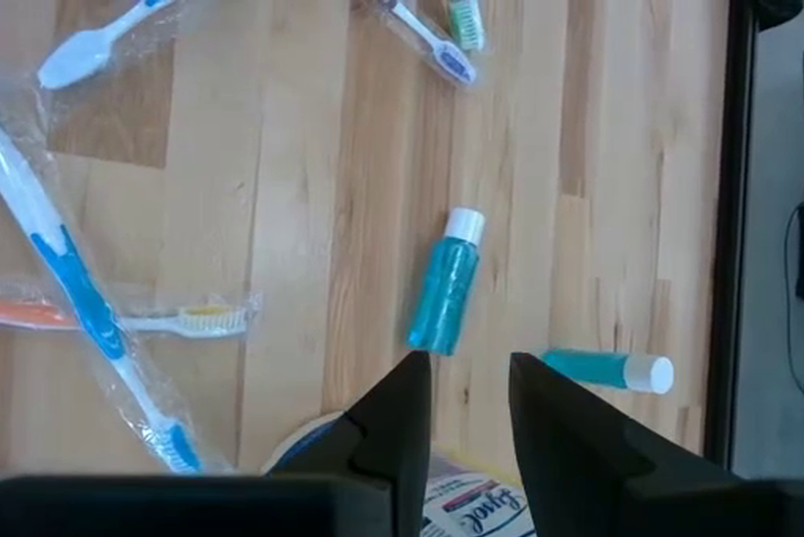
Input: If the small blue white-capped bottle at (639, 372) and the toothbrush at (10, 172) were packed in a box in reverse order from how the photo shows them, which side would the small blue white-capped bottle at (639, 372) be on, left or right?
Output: left
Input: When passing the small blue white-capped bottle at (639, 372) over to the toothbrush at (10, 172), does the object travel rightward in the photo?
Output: no
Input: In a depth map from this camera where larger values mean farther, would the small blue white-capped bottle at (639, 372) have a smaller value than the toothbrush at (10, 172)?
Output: no
